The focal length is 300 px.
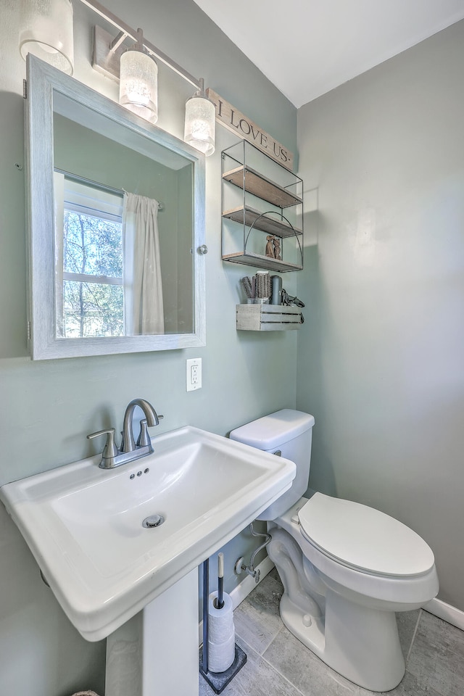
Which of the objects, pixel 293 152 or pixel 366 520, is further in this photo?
pixel 293 152

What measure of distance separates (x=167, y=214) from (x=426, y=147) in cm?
120

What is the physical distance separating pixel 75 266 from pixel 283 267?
3.43 feet

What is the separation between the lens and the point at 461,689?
1051mm

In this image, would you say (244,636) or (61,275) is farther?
(244,636)

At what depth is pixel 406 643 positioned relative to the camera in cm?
122

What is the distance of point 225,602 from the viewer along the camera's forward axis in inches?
44.4

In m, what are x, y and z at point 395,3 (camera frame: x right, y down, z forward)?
(0.65, -1.37, 1.19)

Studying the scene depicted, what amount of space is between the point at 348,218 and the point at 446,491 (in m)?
1.37

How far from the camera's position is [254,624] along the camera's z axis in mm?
1289

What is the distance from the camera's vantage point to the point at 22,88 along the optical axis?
74 cm

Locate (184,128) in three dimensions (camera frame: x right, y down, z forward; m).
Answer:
(-0.18, -0.81, 1.10)

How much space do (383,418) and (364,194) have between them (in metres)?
1.12

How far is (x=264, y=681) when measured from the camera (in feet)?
3.53

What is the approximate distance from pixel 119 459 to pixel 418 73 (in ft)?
6.56

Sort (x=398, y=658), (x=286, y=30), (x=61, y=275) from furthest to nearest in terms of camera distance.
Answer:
1. (x=286, y=30)
2. (x=398, y=658)
3. (x=61, y=275)

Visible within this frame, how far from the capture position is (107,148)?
0.89 meters

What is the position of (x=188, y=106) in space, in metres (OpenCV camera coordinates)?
(-0.15, -0.86, 1.07)

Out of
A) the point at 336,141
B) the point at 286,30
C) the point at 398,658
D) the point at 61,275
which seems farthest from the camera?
the point at 336,141

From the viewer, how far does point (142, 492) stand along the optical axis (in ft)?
2.91

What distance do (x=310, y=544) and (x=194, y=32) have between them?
2.02m

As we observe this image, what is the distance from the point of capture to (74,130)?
2.66ft

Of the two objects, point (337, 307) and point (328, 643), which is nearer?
point (328, 643)
